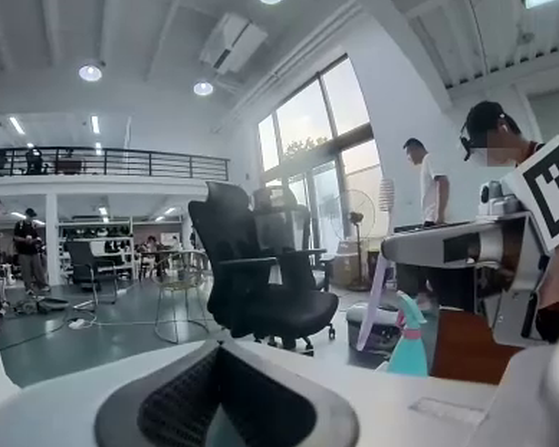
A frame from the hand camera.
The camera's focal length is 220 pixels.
> From where this photo was taken, how far away is the spot at pixel 279,104?
A) 32.2 ft B) 10.6 ft C) 18.5 ft D) 55.9 ft
C)
> From where this photo was taken, how far away is the spot at pixel 260,134?
A) 10.6 ft B) 20.6 ft
B)
> From where this photo was taken, how far away is the spot at pixel 253,51?
A) 6.6 ft B) 14.4 ft C) 1.4 ft D) 3.0 ft
B)
> From where this photo was taken, how far away is the spot at pixel 220,249?
A) 3.5 ft B) 1.8 ft
A)
> From where this photo was taken, how far away is the spot at pixel 335,55?
A) 9.8 ft B) 19.4 ft C) 27.3 ft D) 13.8 ft
D)
> From where this photo was taken, how far away is the spot at pixel 362,66?
A) 7.2 ft B) 4.4 ft C) 11.7 ft
C)
> Depth estimate for the spot at pixel 61,295, please.
A) 8.0 ft B) 5.6 ft C) 2.7 ft D) 3.9 ft
A)
